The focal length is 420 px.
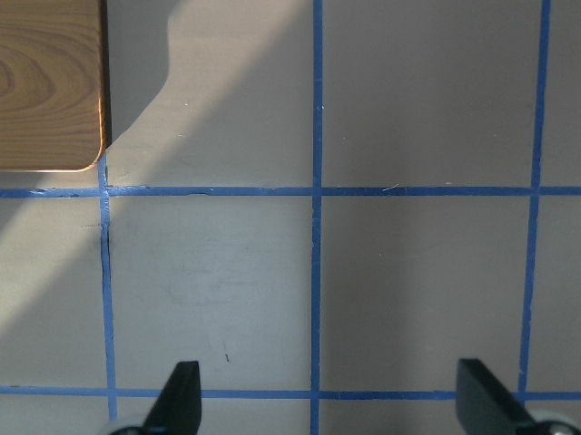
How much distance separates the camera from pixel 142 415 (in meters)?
0.500

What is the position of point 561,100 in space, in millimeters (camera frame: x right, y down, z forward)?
(290, -127, 454)

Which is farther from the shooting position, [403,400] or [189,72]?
[403,400]

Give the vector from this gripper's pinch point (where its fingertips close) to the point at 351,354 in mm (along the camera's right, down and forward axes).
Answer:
(55, 102, 327)

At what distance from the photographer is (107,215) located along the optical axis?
1.562 feet

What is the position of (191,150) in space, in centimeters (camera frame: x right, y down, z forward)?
(-11.5, -7.3, 46.7)

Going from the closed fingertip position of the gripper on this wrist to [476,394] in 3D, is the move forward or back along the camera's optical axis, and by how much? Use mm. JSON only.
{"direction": "back", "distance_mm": 31}

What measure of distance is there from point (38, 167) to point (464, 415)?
488mm

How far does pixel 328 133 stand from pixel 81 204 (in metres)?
0.290

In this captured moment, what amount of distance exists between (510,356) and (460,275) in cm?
11.4

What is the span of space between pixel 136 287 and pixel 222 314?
10.4 centimetres

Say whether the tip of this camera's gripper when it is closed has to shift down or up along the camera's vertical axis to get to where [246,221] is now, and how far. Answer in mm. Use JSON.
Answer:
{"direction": "up", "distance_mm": 53}

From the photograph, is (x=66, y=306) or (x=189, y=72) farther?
(x=66, y=306)

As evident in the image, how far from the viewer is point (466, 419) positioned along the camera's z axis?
0.137m

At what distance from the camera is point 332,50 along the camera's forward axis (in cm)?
45.3

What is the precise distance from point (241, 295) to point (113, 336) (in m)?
0.159

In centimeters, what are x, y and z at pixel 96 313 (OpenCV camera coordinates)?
(-23.0, 11.2, 48.8)

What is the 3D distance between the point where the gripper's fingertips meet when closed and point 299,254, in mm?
317

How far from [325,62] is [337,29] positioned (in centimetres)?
3.6

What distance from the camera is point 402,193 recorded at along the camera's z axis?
0.467m

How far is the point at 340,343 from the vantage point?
0.486m

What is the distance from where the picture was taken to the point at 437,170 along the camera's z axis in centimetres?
46.4

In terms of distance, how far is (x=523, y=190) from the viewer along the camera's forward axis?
18.29 inches

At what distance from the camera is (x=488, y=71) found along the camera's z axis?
1.484 feet
